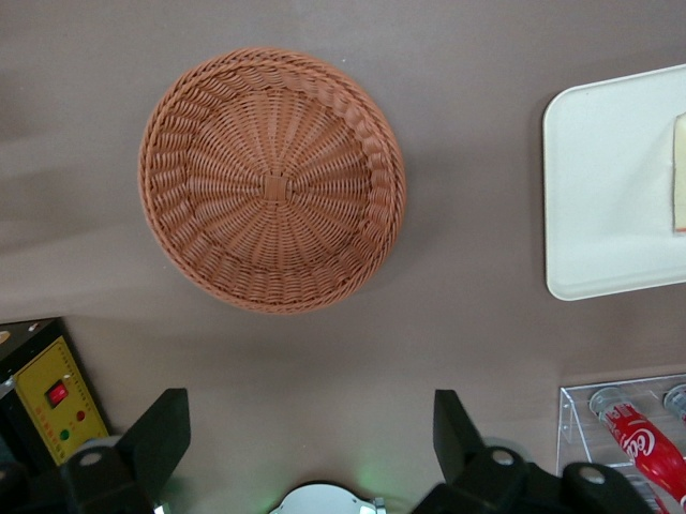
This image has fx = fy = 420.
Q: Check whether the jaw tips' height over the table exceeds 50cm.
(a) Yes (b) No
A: b
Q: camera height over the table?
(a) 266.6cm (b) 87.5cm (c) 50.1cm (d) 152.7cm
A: c
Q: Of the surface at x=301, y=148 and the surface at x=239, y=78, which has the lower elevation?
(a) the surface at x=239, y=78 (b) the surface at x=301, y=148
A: b
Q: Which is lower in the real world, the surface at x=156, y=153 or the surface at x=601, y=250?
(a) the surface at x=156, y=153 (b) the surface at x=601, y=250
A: b
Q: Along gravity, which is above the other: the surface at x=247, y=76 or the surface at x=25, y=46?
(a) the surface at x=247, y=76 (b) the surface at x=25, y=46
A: a
